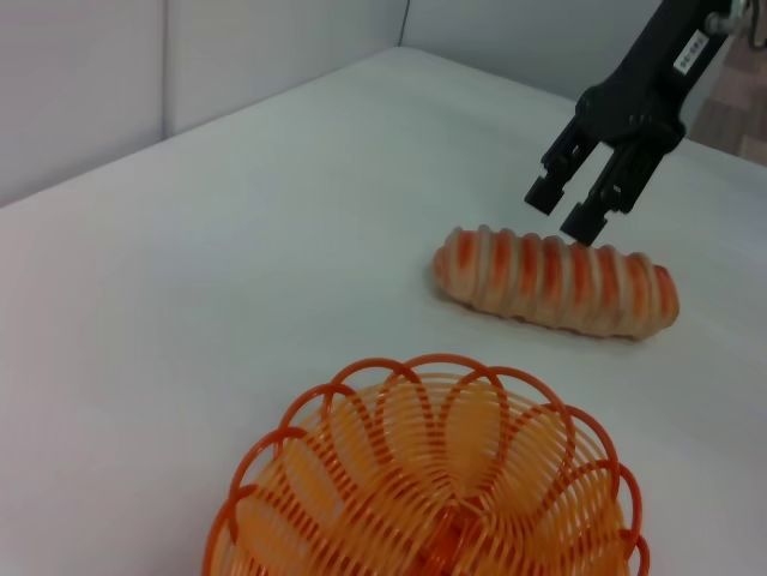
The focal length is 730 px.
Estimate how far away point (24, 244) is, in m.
0.386
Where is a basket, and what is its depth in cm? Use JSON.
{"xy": [432, 481], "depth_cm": 28.6}
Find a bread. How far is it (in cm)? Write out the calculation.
Location: (557, 282)
Opposite edges: (432, 264), (679, 303)
Apparent span = √((679 - 432)² + (303 - 264)²) = 250 px
Real span ≈ 13.7 cm
Distance from the camera = focal length · real span / apparent span = 730 · 13.7 / 250 = 40.0 cm
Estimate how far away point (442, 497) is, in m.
0.281
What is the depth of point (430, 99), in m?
0.688
